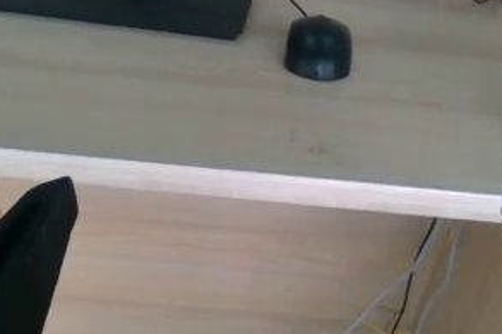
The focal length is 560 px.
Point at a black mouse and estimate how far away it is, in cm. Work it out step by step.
Pixel: (319, 36)
Edge pixels: (286, 45), (351, 51)
Span in pixels = sqrt((351 - 286)^2 + (51 - 45)^2) = 65 px
True span ≈ 5.0 cm
Distance = focal length * true span / span in pixels = 560 * 5.0 / 65 = 43.1 cm
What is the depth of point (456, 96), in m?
0.424
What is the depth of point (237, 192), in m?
0.312
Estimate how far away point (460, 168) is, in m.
0.332
